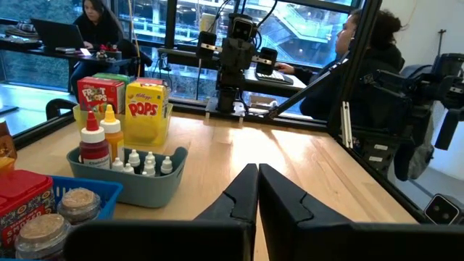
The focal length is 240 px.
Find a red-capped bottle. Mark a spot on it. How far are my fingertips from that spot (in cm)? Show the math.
Where the fingertips would meet: at (255, 174), depth ≈ 11.0 cm
Red-capped bottle: at (94, 143), depth ≈ 31.4 cm
Forward = object depth - fingertip depth = 31.4 - 11.0 = 20.4 cm
Right of the fingertips ≈ -19.8 cm
Down from the fingertips ≈ -0.4 cm
Total distance = √(forward² + right² + down²) = √(20.4² + (-19.8)² + (-0.4)²) = 28.4 cm
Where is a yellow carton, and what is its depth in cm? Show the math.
Position in the image: (147, 115)
Edges: (145, 145), (148, 83)
Apparent size = √((148 - 145)² + (145 - 83)²) = 62 px
Actual size ≈ 13.2 cm
Distance from the camera = focal length · actual size / apparent size = 240 · 13.2 / 62 = 51.1 cm
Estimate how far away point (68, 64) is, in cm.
319.0
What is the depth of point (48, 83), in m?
3.285
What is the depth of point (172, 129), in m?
0.611
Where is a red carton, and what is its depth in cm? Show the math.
Position in the image: (102, 91)
Edges: (99, 112), (102, 78)
Apparent size = √((102 - 99)² + (112 - 78)²) = 34 px
Actual size ≈ 6.6 cm
Distance from the camera = focal length · actual size / apparent size = 240 · 6.6 / 34 = 46.6 cm
